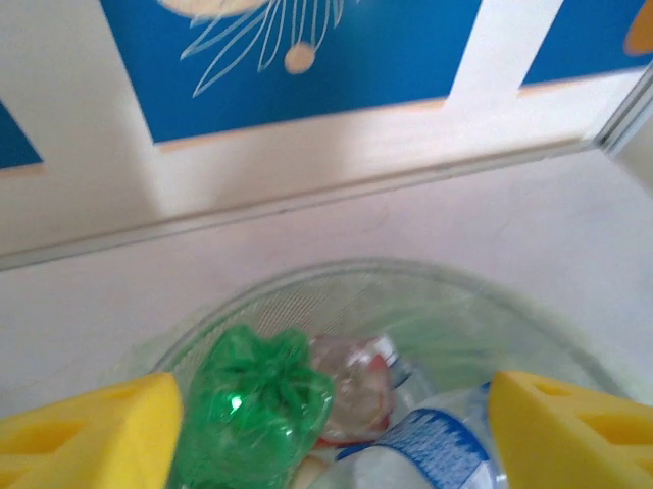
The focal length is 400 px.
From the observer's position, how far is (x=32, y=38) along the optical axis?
0.367m

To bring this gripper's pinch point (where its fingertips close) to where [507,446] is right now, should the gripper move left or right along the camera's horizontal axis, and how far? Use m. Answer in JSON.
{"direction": "right", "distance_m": 0.037}

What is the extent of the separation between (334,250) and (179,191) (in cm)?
23.6

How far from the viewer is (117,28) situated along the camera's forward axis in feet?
1.253

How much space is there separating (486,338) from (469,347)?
0.63 inches

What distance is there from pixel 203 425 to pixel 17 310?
17.84 inches

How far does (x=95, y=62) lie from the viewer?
1.313 feet

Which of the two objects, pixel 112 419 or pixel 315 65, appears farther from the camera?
pixel 315 65

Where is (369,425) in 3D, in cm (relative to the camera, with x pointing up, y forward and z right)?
(-10.0, 22.0, 2.4)

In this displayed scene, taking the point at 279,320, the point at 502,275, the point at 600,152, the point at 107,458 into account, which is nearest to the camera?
the point at 107,458

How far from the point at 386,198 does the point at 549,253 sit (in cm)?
25.8

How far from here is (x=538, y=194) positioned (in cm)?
66.6

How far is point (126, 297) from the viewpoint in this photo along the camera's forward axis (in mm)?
515

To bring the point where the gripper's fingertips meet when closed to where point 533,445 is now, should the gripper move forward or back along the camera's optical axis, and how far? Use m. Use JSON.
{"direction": "back", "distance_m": 0.019}

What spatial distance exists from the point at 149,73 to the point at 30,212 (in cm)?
25.8

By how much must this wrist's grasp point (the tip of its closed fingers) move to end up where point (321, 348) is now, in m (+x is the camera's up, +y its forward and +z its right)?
(-0.026, 0.140, -0.005)

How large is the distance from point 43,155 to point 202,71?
21.1 centimetres

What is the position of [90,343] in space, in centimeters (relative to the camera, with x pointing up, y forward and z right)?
(-12.0, 47.8, -28.4)

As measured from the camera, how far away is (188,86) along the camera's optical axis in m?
0.452

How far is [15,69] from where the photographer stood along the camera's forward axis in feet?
1.257

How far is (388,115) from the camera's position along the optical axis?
0.579 meters

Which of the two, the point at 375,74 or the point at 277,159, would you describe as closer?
the point at 375,74

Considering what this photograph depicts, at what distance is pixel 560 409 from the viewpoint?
0.071 meters

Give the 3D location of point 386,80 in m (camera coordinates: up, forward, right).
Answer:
(0.217, 0.531, 0.079)

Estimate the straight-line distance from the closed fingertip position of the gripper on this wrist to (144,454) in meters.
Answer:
0.041

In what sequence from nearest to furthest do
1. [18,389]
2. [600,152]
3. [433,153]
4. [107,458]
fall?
1. [107,458]
2. [18,389]
3. [433,153]
4. [600,152]

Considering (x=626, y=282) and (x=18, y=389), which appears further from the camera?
(x=626, y=282)
